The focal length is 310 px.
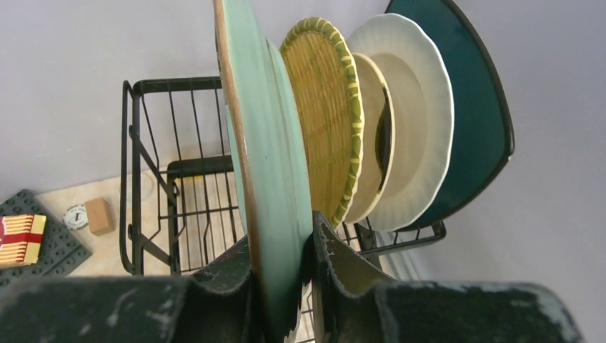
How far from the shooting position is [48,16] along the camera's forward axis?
0.27m

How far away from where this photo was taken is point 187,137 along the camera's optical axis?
0.48 meters

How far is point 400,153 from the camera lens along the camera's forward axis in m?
0.24

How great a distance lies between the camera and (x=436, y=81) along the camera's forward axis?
199 millimetres

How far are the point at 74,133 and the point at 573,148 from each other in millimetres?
558

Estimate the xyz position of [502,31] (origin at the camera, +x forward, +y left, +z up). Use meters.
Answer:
(0.308, -0.201, 0.143)

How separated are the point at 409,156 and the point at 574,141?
16.6 cm

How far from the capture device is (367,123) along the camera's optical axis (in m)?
0.24

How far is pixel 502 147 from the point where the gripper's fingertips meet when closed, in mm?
128

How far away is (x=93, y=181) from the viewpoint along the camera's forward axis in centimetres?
49.6

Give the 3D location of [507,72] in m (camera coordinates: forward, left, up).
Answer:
(0.313, -0.210, 0.104)

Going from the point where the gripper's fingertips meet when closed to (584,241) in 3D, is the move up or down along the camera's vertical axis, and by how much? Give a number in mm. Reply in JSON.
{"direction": "down", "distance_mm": 43}

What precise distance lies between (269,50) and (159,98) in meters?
0.35

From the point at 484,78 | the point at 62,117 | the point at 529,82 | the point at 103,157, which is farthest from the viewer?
the point at 103,157

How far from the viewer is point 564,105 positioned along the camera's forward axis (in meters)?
0.27

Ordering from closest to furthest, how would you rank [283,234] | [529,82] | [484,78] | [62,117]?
[283,234]
[484,78]
[529,82]
[62,117]

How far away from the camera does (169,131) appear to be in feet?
1.51

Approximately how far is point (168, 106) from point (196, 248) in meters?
0.21

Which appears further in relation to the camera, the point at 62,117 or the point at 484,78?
the point at 62,117

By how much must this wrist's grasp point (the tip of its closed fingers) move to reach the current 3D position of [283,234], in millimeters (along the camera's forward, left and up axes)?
(-63, 2, 4)

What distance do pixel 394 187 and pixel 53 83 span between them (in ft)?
1.21

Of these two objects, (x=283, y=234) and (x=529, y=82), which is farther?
(x=529, y=82)

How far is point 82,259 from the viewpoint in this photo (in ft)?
1.44

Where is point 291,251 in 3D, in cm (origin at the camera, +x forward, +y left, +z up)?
(8.9, 0.3, -2.2)

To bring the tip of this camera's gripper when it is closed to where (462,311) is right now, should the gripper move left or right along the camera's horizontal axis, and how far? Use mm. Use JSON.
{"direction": "right", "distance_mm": 20}

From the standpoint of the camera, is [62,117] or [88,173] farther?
[88,173]

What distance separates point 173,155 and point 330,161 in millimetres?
363
